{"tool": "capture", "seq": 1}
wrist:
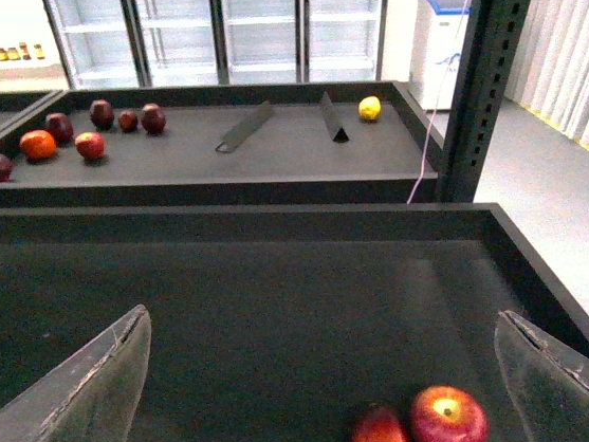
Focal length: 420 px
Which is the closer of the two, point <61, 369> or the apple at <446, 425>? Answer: point <61, 369>
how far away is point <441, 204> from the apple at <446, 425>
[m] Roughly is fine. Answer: roughly 0.44 m
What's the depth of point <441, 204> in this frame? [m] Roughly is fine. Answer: roughly 0.78 m
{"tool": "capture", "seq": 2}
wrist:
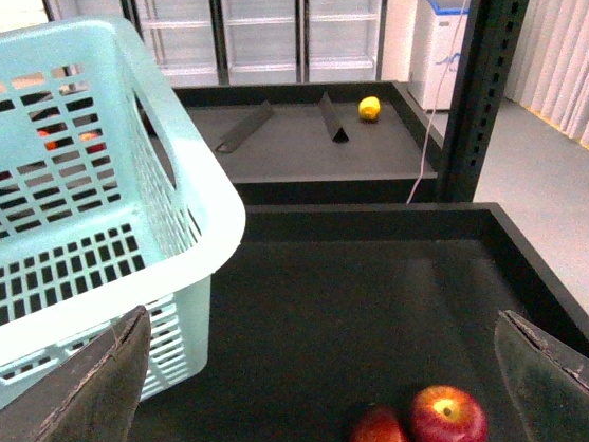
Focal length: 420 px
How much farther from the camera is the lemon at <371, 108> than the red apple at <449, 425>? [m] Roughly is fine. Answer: roughly 0.85 m
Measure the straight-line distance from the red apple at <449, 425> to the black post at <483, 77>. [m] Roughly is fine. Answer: roughly 0.52 m
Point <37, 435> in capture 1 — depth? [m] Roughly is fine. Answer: roughly 0.06 m
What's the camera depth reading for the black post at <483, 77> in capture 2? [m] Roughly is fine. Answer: roughly 0.67 m
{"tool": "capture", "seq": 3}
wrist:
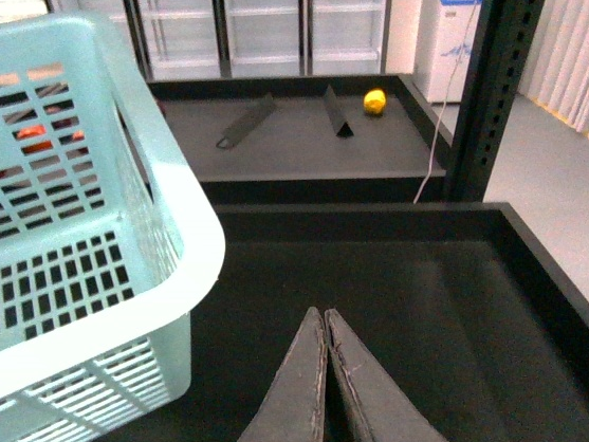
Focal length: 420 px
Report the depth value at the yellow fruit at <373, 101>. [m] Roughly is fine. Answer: roughly 1.28 m
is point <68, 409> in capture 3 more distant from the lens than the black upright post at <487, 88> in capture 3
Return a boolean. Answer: false
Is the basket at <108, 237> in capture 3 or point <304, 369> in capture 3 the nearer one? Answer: point <304, 369> in capture 3
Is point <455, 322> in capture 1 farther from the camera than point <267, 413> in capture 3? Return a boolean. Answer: true
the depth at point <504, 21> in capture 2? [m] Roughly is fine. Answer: roughly 0.62 m
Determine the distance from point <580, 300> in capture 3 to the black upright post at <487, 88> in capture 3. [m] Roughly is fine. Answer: roughly 0.34 m
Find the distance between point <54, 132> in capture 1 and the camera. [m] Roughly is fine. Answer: roughly 1.18 m
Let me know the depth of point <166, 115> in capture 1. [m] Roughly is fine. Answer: roughly 1.41 m
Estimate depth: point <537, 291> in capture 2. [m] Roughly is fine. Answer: roughly 0.62 m
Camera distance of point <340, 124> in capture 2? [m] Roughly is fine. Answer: roughly 1.29 m
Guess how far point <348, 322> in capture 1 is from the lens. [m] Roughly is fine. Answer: roughly 0.63 m
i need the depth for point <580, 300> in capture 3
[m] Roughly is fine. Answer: roughly 0.55 m
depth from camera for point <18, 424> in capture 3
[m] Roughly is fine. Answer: roughly 0.18 m
